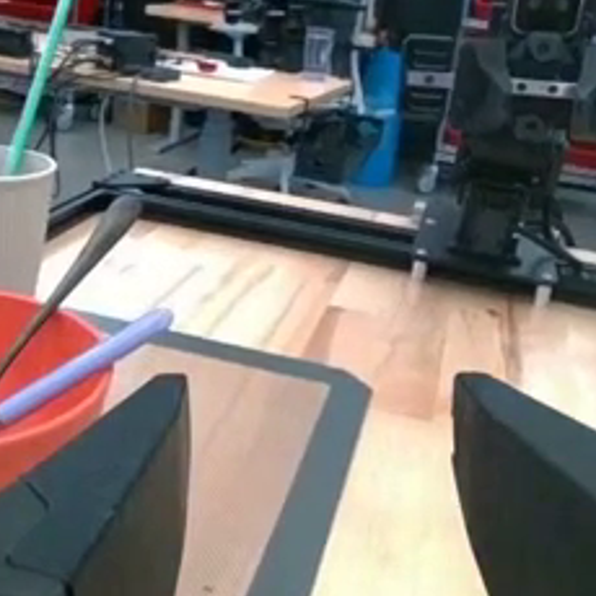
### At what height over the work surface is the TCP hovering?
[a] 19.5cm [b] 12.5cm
a

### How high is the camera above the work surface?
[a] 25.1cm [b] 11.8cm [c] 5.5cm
a

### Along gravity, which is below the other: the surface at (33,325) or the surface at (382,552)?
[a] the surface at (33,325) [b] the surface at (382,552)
b

